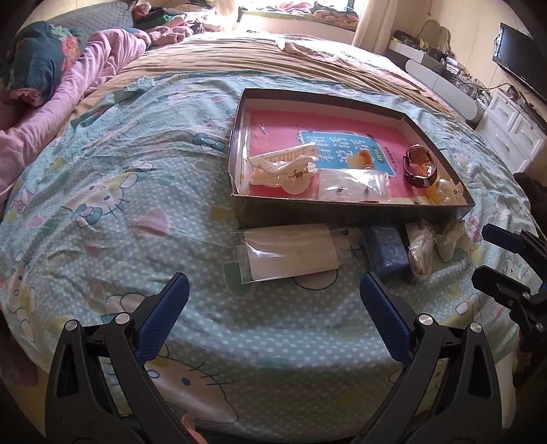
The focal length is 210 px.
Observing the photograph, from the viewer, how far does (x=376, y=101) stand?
0.412m

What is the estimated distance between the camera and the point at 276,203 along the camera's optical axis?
15.1 cm

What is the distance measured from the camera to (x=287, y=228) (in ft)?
0.525

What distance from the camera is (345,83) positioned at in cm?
47.0

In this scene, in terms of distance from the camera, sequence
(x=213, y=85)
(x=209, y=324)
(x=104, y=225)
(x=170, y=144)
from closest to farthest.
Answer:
(x=209, y=324), (x=104, y=225), (x=170, y=144), (x=213, y=85)

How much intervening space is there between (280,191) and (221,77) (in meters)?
0.392

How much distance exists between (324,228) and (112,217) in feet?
0.644

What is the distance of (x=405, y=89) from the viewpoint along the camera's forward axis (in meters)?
0.592

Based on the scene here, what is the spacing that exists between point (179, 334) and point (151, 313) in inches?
2.29

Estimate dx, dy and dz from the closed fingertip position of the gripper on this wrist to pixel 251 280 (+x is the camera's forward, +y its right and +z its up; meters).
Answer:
(0.002, -0.014, -0.006)

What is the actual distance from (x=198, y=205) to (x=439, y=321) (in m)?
0.243

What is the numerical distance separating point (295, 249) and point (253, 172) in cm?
9.8

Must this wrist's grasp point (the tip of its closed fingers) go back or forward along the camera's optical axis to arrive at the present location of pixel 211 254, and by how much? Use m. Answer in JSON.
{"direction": "forward", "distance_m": 0.022}

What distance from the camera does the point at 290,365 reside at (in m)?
0.105

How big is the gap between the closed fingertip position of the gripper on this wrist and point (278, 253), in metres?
0.018

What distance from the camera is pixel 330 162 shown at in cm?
23.7

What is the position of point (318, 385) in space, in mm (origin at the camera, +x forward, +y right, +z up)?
(107, 31, -114)

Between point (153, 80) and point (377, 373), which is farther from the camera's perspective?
point (153, 80)

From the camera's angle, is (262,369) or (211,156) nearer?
(262,369)

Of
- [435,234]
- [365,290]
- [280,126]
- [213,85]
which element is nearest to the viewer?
[365,290]

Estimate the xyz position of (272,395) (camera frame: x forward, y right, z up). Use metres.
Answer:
(0.105, -0.001, -0.120)

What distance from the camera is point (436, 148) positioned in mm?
249

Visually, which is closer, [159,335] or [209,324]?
[159,335]

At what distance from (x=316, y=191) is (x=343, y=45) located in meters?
1.564

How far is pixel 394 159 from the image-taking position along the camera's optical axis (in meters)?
0.261

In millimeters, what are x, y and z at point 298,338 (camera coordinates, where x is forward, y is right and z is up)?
(123, 17, -81)

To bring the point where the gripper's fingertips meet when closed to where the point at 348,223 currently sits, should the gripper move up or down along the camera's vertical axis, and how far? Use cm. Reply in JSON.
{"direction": "up", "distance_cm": 3.0}
